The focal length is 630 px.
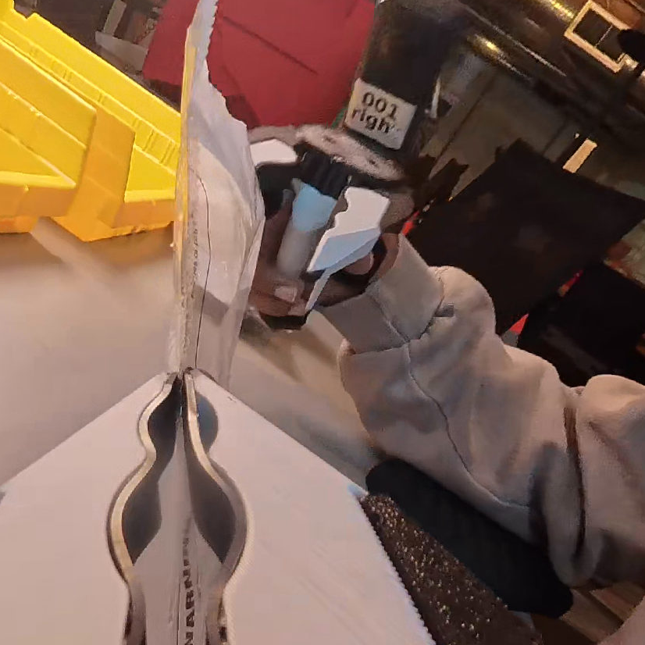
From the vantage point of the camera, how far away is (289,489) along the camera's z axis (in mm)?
97

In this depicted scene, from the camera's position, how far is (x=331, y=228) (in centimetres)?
33.5

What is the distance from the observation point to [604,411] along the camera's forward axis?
487mm

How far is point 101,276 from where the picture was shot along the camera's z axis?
493mm

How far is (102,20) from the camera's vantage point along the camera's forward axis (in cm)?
415.1

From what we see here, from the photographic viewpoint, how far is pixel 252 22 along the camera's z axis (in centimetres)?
106.7

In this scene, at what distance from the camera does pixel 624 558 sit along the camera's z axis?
0.462 m
